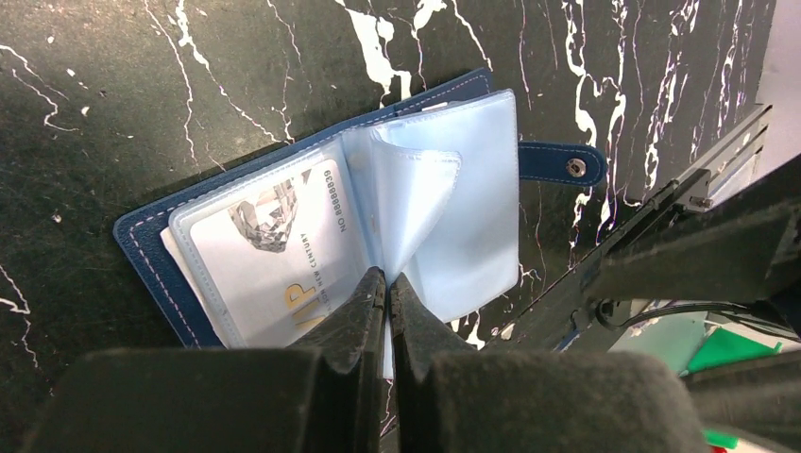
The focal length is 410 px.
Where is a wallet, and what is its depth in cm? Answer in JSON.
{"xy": [387, 193], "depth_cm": 13.1}
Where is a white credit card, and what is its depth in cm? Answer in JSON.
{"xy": [279, 245], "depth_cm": 13.7}
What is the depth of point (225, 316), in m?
0.131
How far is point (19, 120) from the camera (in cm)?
9.8
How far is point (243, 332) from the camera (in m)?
0.136
